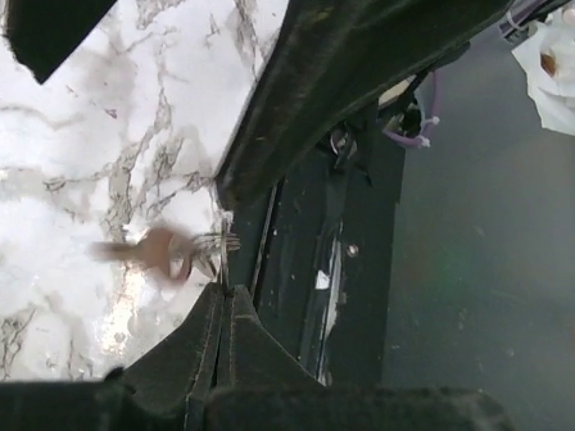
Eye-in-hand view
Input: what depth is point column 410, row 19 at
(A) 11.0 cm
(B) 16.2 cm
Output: (A)
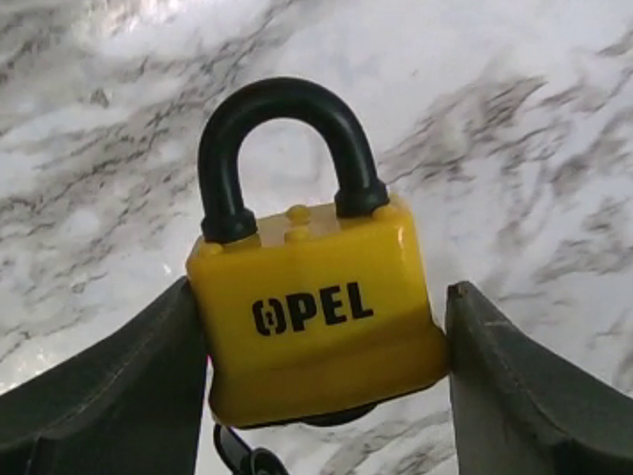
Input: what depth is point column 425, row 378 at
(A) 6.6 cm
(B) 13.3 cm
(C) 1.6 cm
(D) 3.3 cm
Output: (B)
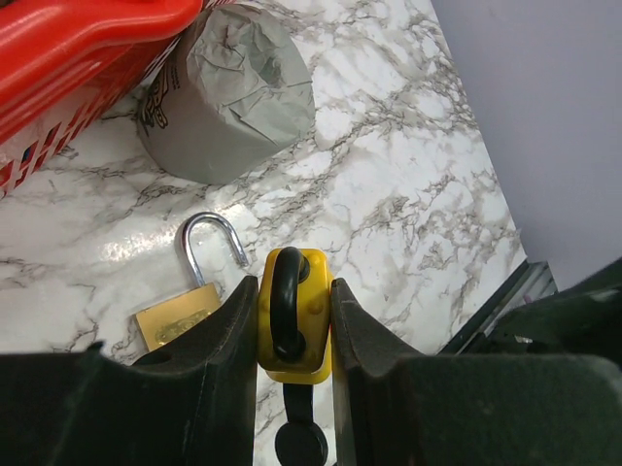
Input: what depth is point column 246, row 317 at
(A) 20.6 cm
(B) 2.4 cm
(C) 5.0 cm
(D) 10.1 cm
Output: (D)
